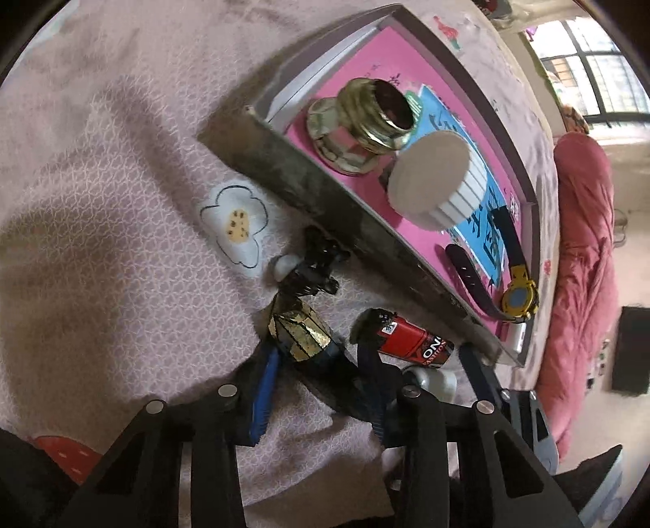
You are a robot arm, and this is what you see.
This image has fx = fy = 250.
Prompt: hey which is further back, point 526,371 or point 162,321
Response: Point 526,371.

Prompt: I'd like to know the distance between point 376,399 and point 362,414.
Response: Around 3.0 centimeters.

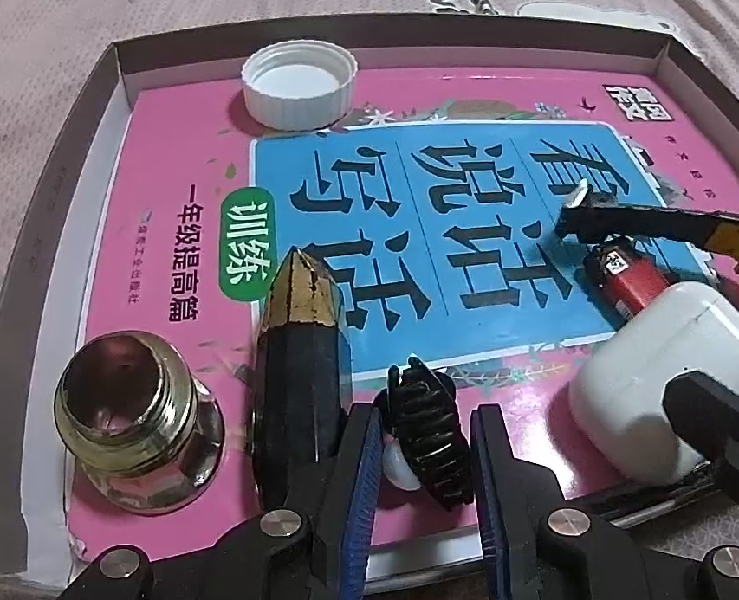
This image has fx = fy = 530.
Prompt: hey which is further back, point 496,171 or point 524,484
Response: Point 496,171.

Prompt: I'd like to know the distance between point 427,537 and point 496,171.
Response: Around 14.1 centimeters.

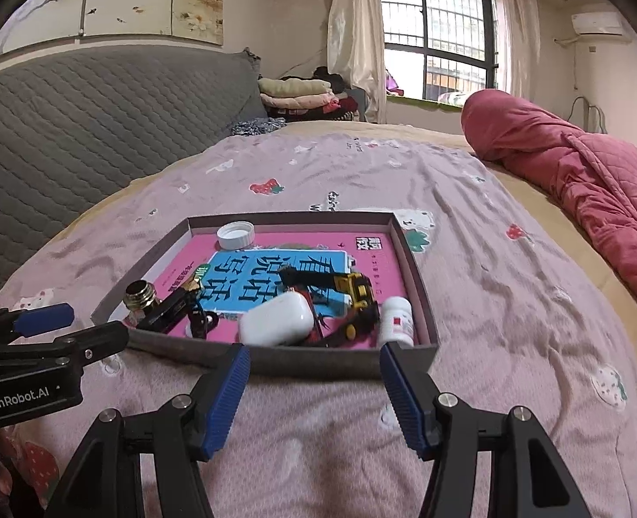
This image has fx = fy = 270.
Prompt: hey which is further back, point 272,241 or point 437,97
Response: Point 437,97.

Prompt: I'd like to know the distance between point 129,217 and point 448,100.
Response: Around 358.2 centimeters.

